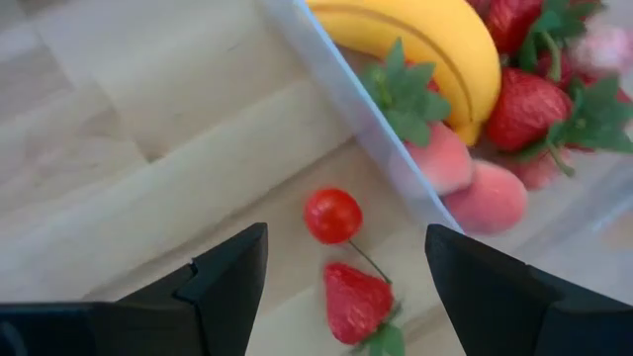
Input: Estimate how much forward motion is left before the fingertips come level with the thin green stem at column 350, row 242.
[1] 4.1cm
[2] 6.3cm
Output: [1]
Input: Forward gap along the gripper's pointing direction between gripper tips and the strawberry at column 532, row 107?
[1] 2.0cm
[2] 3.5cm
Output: [2]
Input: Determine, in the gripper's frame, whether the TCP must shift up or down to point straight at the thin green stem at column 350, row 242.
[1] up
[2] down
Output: [2]
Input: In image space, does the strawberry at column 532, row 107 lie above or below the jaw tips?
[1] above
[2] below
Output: [1]
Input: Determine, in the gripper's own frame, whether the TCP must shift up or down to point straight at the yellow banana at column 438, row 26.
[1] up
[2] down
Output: [1]
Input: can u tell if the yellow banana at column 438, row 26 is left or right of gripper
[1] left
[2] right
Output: [2]
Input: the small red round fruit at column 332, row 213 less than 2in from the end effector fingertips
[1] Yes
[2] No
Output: [1]
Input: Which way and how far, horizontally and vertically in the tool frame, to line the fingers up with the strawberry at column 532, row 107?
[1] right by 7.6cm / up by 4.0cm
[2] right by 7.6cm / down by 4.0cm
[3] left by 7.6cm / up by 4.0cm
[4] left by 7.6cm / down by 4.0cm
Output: [1]
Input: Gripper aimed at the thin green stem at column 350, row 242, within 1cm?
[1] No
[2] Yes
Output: [1]
